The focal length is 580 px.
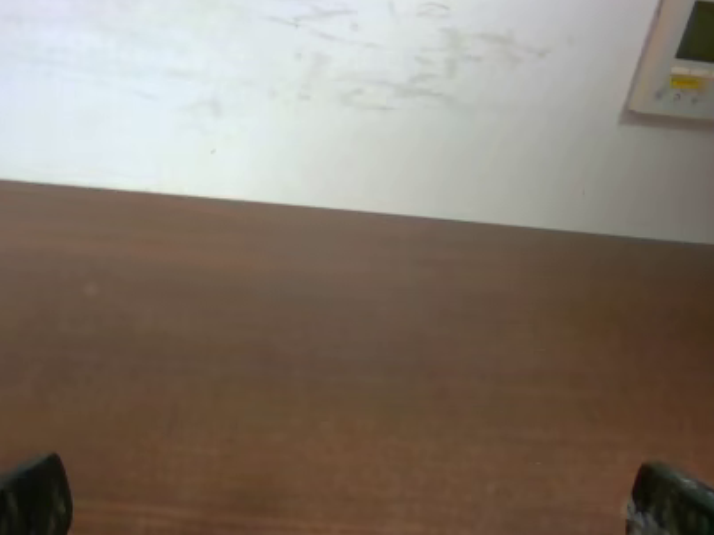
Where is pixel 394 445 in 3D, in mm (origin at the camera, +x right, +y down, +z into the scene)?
(22, 105, 335)

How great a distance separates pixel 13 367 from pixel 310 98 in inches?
14.17

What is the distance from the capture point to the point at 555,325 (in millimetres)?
478

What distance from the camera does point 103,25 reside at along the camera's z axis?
0.53 meters

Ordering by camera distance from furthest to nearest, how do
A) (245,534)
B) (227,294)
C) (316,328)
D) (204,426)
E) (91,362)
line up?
(227,294), (316,328), (91,362), (204,426), (245,534)

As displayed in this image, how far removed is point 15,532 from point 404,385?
12.66 inches

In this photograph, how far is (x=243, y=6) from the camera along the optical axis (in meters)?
0.53

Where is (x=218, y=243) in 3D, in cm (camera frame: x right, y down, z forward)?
(-12.7, -2.2, 53.0)

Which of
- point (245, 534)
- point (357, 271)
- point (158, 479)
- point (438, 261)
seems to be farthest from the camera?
point (438, 261)

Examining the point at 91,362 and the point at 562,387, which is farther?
the point at 562,387

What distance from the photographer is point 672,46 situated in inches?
21.78

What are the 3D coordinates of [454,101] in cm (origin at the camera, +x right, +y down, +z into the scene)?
(9.8, -16.5, 58.0)

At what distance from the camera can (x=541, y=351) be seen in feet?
1.45

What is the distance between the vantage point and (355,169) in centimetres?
61.0

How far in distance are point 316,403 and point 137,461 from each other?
0.11 meters

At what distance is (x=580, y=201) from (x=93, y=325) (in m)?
0.51

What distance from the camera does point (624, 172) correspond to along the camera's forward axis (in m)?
0.62

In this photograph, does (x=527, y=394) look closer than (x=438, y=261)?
Yes

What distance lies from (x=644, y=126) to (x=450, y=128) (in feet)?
0.66

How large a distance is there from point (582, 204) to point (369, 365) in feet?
1.20

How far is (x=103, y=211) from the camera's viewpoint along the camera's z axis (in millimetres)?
562

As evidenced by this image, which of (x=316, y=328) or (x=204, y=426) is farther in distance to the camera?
(x=316, y=328)

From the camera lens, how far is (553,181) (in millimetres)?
625
